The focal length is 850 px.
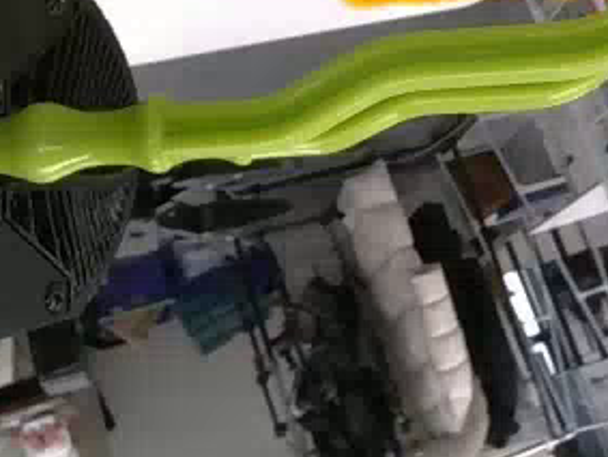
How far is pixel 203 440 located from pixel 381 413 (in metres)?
1.781

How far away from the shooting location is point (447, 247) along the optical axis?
3.729m

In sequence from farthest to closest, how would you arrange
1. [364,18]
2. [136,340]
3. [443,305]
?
1. [136,340]
2. [443,305]
3. [364,18]

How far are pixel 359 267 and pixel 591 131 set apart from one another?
1.969 metres

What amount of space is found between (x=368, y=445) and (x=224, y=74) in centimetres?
154.1

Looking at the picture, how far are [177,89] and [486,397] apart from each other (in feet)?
5.876

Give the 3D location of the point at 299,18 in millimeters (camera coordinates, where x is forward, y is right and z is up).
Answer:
(1086, -5, 273)

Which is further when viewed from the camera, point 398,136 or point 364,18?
point 398,136

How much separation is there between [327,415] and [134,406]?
6.401ft

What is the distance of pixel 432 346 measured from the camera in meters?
3.424

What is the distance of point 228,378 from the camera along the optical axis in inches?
200.48

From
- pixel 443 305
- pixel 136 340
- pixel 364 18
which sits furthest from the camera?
pixel 136 340

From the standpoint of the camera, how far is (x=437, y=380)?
3.462 meters

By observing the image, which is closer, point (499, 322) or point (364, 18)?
point (364, 18)

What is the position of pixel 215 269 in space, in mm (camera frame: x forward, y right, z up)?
(4460, -436, -201)

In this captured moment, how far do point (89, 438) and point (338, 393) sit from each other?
3.793 feet

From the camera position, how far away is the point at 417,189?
14.180ft

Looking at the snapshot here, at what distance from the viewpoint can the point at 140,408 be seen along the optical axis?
504.1 cm

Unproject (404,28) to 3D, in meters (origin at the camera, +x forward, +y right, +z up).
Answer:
(2.936, 0.358, 0.710)

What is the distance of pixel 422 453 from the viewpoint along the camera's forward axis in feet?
12.213

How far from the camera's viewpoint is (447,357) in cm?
342.1

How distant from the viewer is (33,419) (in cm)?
191.6

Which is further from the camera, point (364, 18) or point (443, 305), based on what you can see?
point (443, 305)
